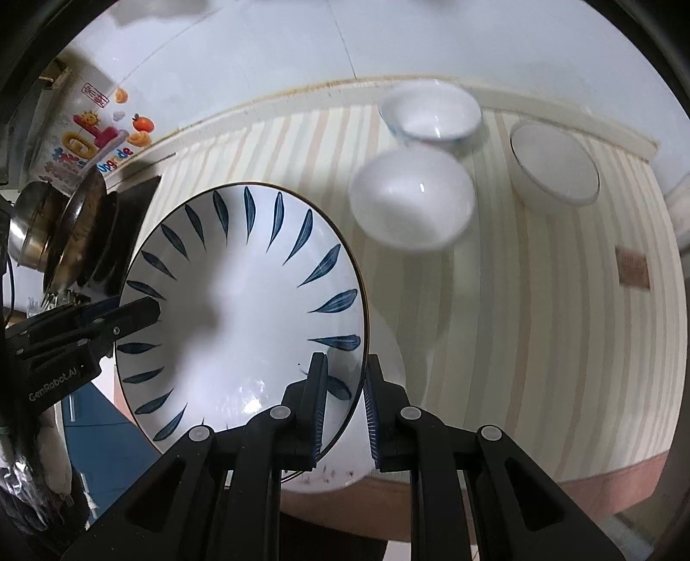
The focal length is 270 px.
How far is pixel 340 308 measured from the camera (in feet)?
0.437

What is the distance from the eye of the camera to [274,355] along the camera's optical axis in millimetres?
152

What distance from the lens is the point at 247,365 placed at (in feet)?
0.512

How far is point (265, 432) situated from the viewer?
2.60 inches

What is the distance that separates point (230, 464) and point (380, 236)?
0.224m

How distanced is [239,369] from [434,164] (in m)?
0.245

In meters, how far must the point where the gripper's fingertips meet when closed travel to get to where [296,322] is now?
0.039

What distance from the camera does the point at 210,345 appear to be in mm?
163

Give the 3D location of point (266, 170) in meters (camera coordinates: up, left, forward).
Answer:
(0.175, 0.109, 0.343)

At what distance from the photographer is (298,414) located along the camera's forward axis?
7.7 cm

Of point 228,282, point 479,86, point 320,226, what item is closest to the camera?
point 320,226

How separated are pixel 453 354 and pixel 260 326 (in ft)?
0.572

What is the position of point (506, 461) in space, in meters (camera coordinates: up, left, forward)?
(-0.047, -0.046, 0.052)

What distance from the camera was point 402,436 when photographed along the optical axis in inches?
2.78

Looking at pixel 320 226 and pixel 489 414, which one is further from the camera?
pixel 489 414

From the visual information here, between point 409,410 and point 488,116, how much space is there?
1.263 feet

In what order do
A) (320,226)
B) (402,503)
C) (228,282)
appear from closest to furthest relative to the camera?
(320,226), (228,282), (402,503)

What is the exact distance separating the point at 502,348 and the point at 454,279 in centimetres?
8.3

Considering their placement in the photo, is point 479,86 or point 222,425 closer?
point 222,425

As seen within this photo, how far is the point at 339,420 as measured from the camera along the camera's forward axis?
0.112 m

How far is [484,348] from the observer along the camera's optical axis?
221mm

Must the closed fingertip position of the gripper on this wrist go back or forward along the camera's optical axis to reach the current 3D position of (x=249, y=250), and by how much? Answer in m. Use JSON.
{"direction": "forward", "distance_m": 0.028}

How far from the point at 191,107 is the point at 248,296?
45.2 cm

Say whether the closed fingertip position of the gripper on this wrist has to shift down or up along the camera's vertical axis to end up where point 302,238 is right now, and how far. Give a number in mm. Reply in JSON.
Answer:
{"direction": "up", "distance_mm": 66}

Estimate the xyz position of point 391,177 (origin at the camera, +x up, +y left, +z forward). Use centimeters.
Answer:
(12.1, -5.2, 25.8)

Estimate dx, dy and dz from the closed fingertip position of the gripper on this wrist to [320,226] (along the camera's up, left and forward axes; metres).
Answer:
(0.070, 0.012, 0.005)

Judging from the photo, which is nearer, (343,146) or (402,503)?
(402,503)
